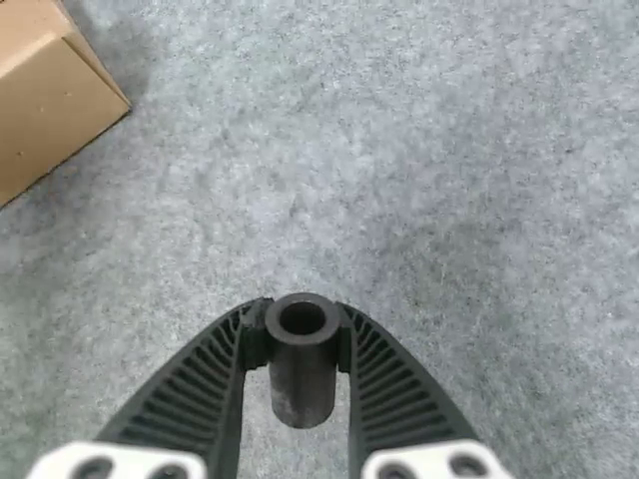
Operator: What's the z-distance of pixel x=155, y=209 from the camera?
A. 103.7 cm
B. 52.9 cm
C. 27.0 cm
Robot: C
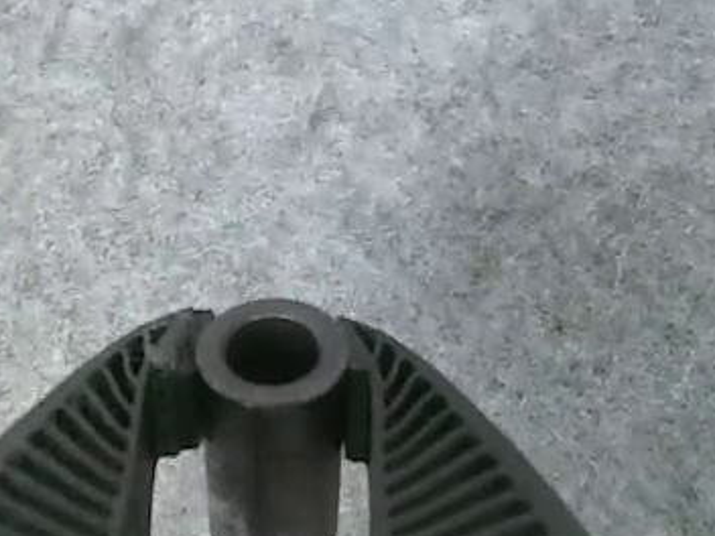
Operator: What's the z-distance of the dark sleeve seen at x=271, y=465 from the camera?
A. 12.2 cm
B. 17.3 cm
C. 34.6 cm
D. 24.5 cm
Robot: A
